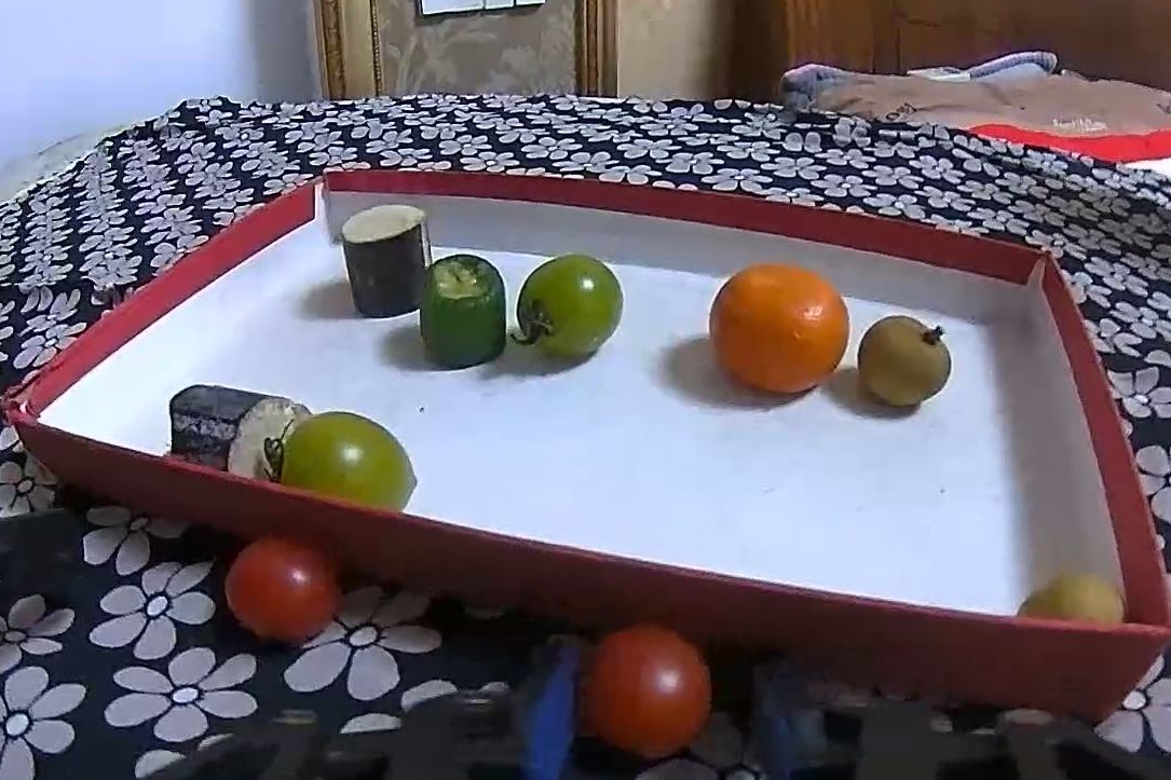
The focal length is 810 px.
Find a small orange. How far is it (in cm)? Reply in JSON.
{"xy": [781, 327], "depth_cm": 23.4}
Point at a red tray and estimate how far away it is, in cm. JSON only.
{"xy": [859, 541], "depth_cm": 20.3}
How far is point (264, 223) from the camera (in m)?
0.301
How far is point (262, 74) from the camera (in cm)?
88.4
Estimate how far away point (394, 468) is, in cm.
19.0
